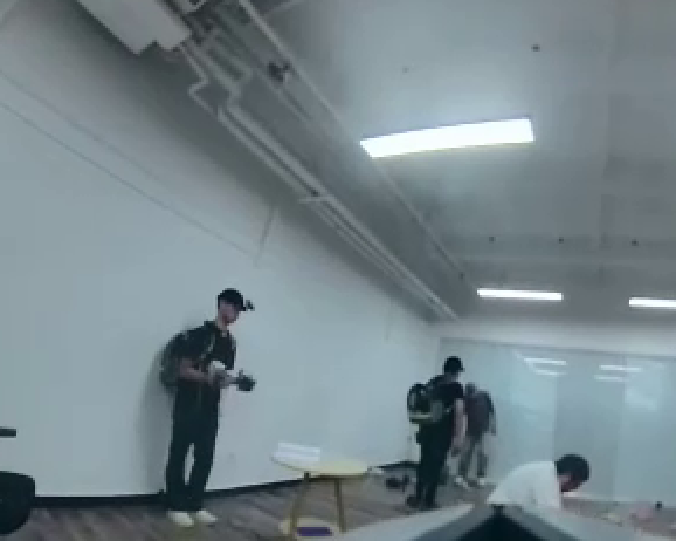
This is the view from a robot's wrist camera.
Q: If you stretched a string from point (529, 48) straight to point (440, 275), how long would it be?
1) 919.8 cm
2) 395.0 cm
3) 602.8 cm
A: 2
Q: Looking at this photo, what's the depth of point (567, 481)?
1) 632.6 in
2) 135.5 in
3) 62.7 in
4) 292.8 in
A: 3
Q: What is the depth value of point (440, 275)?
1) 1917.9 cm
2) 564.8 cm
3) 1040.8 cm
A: 2
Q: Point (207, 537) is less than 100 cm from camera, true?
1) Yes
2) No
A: 2
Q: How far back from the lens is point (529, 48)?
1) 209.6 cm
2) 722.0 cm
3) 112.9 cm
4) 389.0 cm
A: 1
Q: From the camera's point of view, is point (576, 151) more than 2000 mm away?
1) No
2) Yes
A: 2
